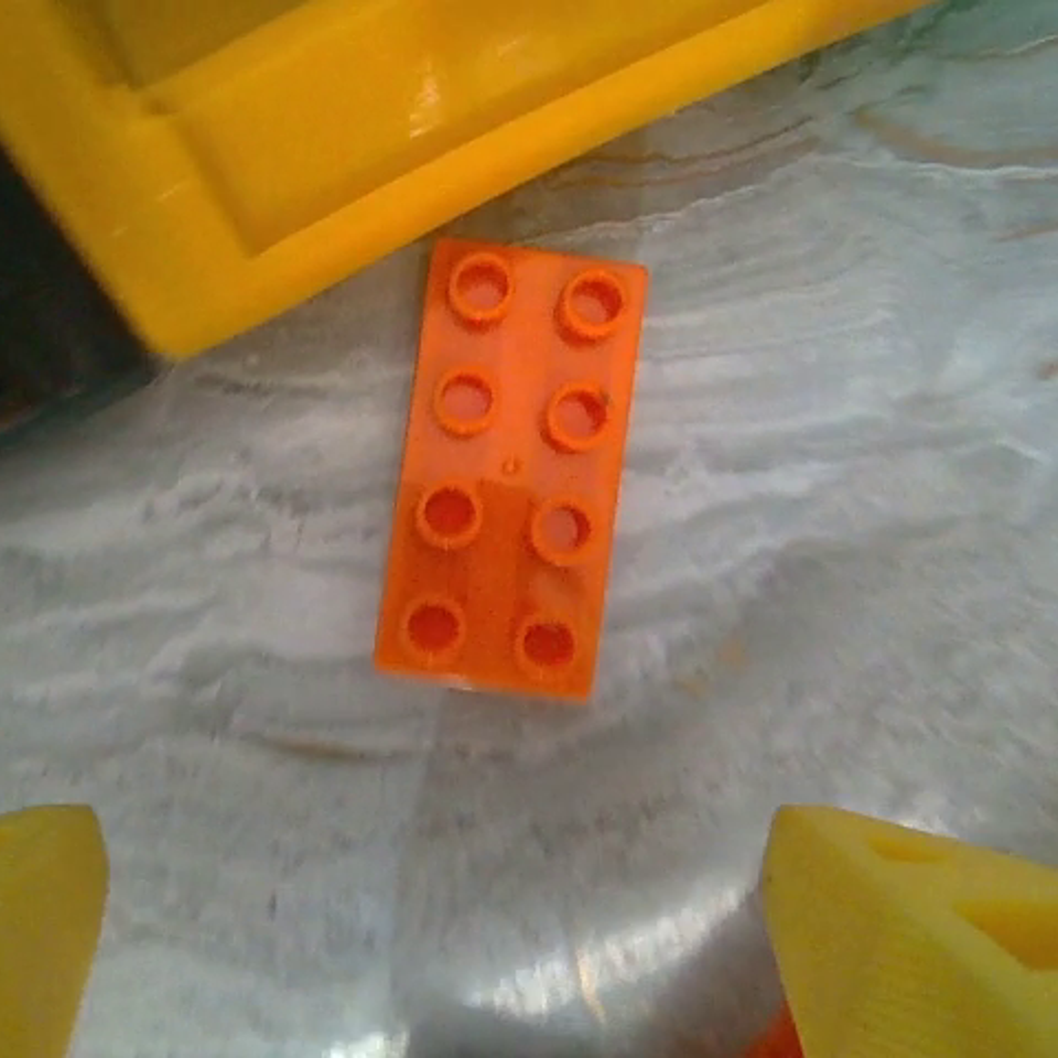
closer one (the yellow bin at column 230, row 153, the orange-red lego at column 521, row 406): the yellow bin
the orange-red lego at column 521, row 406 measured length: 6.3 centimeters
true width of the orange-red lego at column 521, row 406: 3.1 centimeters
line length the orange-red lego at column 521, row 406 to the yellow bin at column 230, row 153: 5.3 centimeters
